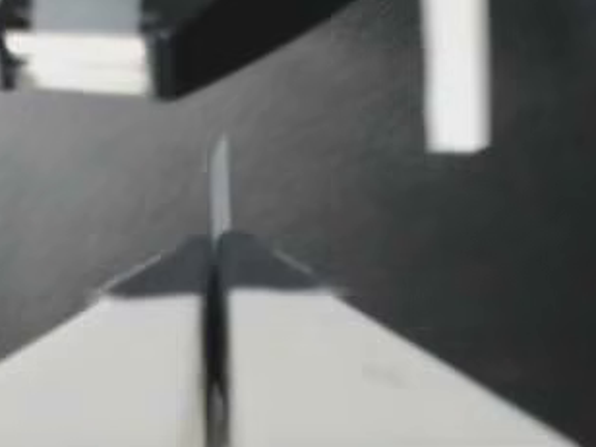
**Can you see whether pixel (507, 62) or pixel (62, 300) is farther from the camera?**
pixel (62, 300)

**Between pixel (132, 26) and pixel (457, 318), how much farther out is the latter? (Unit: m)**
0.062 m

**How far off is pixel (250, 221) from whoever took this picture? (Unit: m)**
0.248 m

**Report the depth difference of pixel (486, 178) with respect to pixel (0, 39). (Unit: m)**
0.040 m

